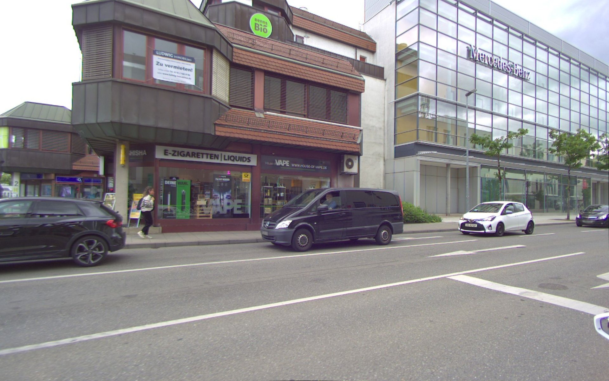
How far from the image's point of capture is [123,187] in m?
11.4

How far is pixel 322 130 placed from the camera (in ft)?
48.0

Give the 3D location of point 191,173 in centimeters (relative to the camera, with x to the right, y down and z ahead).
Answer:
(-730, -116, 1977)

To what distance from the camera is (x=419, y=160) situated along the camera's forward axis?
24.7m

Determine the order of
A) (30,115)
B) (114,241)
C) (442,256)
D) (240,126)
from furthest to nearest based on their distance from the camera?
(30,115) → (240,126) → (442,256) → (114,241)

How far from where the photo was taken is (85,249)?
6685mm

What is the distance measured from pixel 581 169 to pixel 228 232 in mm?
43150

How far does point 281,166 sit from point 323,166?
225cm

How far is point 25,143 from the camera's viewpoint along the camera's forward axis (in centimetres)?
2638

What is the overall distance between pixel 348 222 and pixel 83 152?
96.6 ft

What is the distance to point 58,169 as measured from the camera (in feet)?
89.4

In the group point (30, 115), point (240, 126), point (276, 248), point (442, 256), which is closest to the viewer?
point (442, 256)

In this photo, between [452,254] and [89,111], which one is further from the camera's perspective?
[89,111]

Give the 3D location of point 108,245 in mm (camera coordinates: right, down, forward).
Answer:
(-4418, 1130, 6975)

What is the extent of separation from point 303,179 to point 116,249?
39.2ft

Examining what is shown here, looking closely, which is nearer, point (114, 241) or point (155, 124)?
point (114, 241)

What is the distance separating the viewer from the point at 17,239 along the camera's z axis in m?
6.06

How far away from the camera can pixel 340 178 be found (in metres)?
16.2

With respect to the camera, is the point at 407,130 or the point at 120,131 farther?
the point at 407,130

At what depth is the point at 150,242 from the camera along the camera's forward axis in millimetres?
9445

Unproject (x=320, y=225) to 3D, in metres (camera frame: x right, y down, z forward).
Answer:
(0.42, 0.96, 9.51)

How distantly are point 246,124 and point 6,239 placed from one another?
8.16 meters

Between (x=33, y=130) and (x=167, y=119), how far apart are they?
86.7 feet
